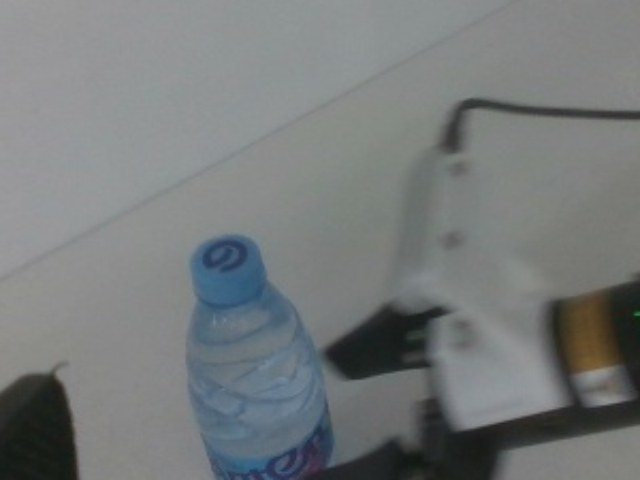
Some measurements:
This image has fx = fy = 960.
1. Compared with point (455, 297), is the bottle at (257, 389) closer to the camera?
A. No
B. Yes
A.
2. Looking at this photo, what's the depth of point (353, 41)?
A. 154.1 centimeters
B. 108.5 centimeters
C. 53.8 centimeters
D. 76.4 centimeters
D.
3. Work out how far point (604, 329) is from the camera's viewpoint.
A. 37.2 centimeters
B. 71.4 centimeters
A.
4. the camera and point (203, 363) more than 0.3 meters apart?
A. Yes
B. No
A.
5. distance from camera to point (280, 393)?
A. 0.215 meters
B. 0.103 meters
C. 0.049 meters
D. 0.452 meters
D.
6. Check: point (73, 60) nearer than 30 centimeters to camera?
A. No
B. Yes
A.
